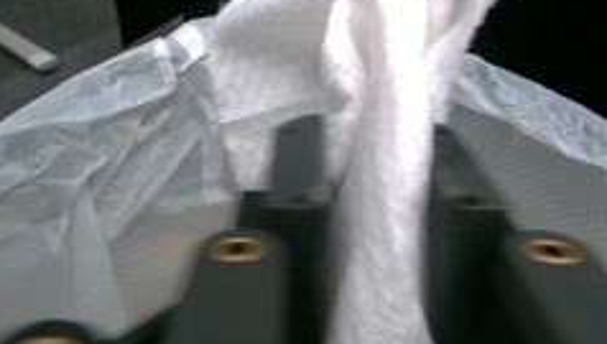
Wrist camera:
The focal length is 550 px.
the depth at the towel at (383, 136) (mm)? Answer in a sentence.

The camera is separated from the towel at (383, 136) by 90 mm.

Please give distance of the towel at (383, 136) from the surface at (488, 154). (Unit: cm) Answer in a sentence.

The distance separating the towel at (383, 136) and the surface at (488, 154) is roughly 15.3 cm.

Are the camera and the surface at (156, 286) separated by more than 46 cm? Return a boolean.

false

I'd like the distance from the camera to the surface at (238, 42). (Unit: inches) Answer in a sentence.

The surface at (238, 42) lies at roughly 5.3 in from the camera.

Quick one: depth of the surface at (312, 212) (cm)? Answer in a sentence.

Measured from the camera, the surface at (312, 212) is 7.9 cm away.

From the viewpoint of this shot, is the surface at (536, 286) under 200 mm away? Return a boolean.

true

